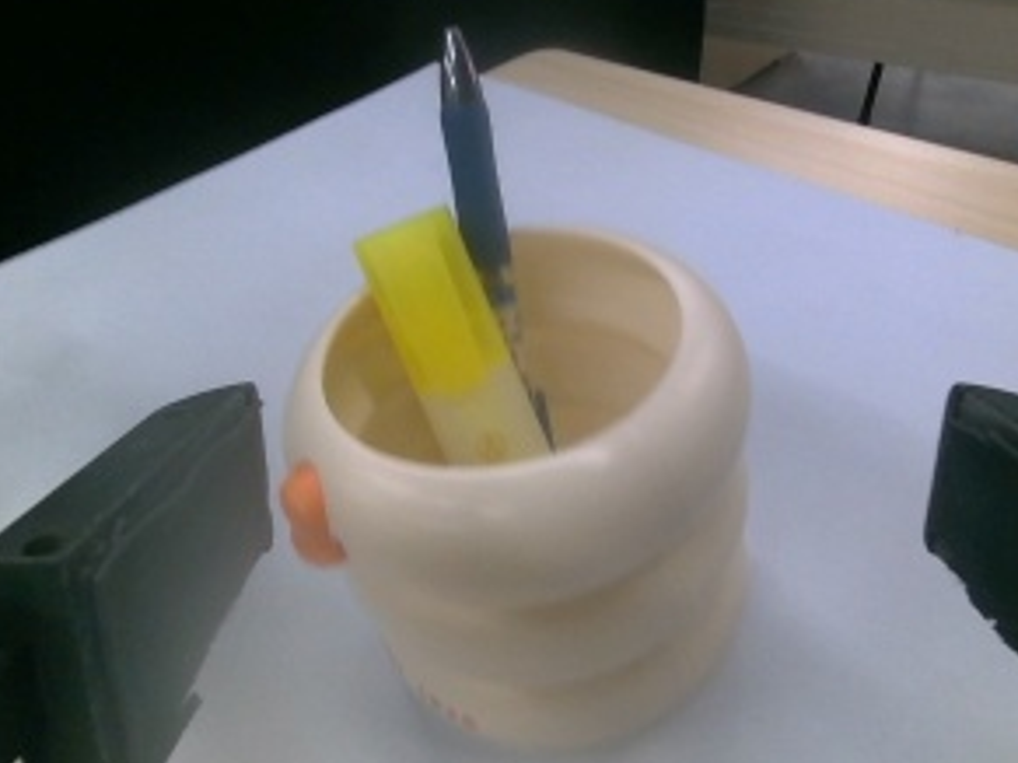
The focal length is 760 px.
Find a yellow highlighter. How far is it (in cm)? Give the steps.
Location: (411, 253)
Endpoints: (407, 366), (497, 327)
Span in pixels = sqrt((497 - 407)**2 + (366 - 327)**2) = 98 px
Real span ~ 2.3 cm
Depth = focal length * real span / span in pixels = 760 * 2.3 / 98 = 17.8 cm
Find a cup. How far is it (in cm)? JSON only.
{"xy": [550, 568], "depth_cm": 13.9}
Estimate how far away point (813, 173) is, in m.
0.41
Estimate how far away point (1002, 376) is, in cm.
25.7
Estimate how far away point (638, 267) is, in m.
0.18
